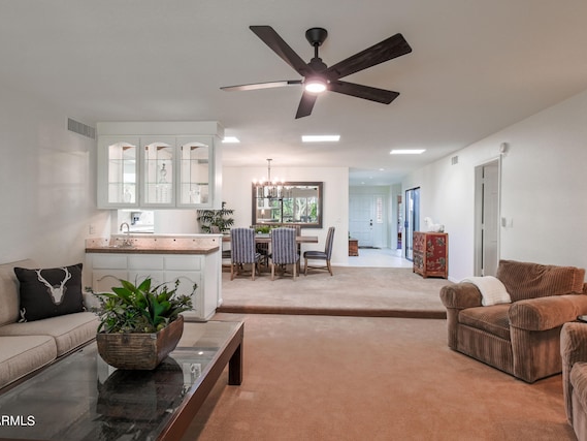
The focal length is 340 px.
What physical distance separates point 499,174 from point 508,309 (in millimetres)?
2361

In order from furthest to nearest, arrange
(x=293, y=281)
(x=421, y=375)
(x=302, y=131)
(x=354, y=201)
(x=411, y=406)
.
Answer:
(x=354, y=201) → (x=293, y=281) → (x=302, y=131) → (x=421, y=375) → (x=411, y=406)

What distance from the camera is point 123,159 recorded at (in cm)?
442

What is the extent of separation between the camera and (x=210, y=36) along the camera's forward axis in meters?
2.21

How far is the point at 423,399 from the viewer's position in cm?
237

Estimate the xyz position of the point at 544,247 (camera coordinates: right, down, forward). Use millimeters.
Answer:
(2695, 289, 3724)

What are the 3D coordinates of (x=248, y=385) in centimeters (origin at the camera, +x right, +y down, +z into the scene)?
(-33, 121, 252)

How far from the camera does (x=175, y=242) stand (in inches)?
173

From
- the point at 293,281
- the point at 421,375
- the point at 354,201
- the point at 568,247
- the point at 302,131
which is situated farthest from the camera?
the point at 354,201

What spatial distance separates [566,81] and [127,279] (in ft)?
15.5

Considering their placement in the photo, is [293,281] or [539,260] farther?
[293,281]

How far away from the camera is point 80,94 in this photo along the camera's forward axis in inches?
129

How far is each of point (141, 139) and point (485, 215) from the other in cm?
511

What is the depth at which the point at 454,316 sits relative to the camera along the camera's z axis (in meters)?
3.18

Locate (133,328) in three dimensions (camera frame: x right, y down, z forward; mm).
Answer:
(-828, 561, 1776)

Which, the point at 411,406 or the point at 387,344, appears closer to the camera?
the point at 411,406

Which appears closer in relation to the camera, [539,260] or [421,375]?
[421,375]

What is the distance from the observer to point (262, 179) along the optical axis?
7690 mm

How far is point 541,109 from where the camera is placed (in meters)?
3.73

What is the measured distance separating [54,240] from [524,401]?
14.3 ft

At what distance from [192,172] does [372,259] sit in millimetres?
6126

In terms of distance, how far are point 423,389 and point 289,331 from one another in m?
1.58

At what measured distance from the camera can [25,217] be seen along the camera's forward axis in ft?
10.5
